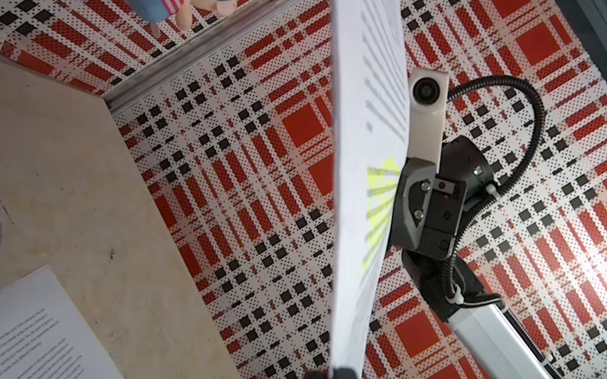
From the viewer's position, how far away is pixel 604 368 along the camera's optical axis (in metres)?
0.776

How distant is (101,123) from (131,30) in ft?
0.580

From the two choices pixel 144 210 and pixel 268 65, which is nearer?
pixel 144 210

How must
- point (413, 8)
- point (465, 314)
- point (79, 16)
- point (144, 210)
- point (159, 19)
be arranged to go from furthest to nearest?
point (413, 8) > point (144, 210) > point (79, 16) > point (159, 19) > point (465, 314)

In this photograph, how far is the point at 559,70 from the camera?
79.0 centimetres

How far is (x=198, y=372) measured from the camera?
67.5cm

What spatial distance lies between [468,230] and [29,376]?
2.405ft

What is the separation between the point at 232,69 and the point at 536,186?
2.267 feet

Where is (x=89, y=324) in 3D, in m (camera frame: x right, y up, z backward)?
(-0.259, -0.153, -0.510)

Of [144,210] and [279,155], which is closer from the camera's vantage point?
[144,210]

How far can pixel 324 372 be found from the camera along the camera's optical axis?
0.300 feet

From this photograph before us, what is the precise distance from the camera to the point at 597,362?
777 mm

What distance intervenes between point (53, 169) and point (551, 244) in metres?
0.896

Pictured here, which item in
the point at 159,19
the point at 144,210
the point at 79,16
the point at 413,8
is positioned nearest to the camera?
the point at 159,19

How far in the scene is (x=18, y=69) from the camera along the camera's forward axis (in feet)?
2.063

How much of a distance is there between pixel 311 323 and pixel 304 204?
0.237 m

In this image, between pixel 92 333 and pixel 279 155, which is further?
pixel 279 155

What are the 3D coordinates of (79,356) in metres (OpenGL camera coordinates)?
(-0.251, -0.175, -0.475)

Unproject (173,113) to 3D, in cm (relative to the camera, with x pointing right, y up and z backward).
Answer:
(-29.1, 16.4, -90.9)

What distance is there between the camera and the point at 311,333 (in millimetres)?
858

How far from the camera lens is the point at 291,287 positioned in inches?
34.18

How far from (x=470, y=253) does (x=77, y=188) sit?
0.722 meters

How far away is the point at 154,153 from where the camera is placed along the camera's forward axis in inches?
35.92
